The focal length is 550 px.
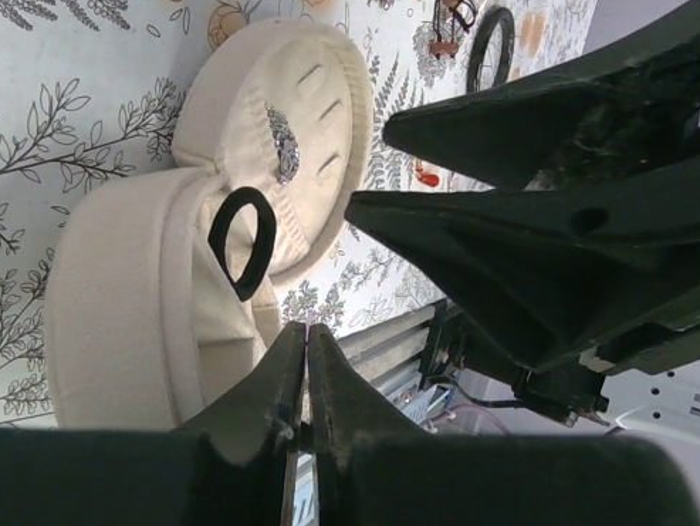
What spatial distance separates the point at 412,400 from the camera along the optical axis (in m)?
0.50

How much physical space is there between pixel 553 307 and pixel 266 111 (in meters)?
0.11

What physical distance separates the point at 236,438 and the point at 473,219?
0.10 meters

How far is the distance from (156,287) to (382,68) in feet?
0.68

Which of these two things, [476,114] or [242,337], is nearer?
[242,337]

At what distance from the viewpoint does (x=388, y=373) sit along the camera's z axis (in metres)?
0.43

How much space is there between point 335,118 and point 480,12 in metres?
0.20

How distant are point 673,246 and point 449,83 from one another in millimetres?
260

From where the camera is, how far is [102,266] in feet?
0.39

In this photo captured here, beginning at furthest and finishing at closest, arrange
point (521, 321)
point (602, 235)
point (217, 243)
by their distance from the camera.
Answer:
point (521, 321)
point (217, 243)
point (602, 235)

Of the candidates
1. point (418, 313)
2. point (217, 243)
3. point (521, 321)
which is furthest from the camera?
point (418, 313)

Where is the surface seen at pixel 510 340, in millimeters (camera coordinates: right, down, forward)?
(50, 24, 178)

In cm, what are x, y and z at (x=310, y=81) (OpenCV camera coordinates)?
(-1.5, -6.7, 20.5)

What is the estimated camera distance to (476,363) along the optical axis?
551mm

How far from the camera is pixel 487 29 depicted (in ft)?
1.24

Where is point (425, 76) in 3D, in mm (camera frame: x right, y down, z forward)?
(44, -110, 328)

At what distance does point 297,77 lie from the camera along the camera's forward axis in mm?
199

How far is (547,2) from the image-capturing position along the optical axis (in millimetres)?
508

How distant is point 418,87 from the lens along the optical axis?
1.067 ft

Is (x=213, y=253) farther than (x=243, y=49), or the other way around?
(x=243, y=49)

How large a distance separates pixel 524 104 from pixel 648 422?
373mm

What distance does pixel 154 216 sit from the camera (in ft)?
0.40

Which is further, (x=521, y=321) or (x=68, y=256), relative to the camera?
(x=521, y=321)
